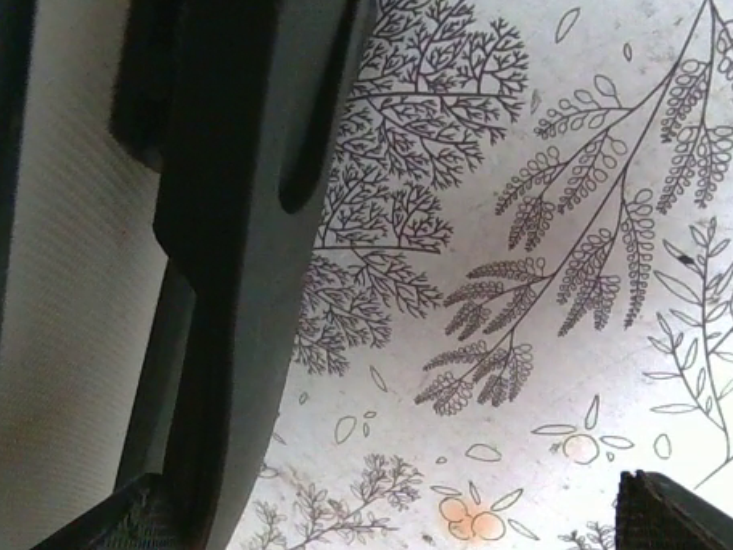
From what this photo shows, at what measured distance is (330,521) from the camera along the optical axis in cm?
18.6

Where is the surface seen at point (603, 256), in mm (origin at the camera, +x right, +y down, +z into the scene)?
(48, -4, 125)

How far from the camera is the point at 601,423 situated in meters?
0.14

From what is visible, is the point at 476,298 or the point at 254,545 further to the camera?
the point at 254,545

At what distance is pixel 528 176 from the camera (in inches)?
4.94

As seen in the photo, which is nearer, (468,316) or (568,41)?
(568,41)

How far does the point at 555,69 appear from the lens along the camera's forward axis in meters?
0.12

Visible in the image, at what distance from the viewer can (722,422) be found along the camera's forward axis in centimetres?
12.5

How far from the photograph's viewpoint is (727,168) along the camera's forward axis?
4.31 inches

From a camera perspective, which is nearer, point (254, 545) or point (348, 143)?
point (348, 143)

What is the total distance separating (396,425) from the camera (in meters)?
0.16

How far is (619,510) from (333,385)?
0.09 m

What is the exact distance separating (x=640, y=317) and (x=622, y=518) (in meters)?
0.05

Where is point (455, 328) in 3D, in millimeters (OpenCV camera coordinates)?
(21, 12, 145)

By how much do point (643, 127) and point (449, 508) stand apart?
0.11m

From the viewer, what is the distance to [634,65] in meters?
0.11

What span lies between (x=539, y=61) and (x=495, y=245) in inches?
1.49

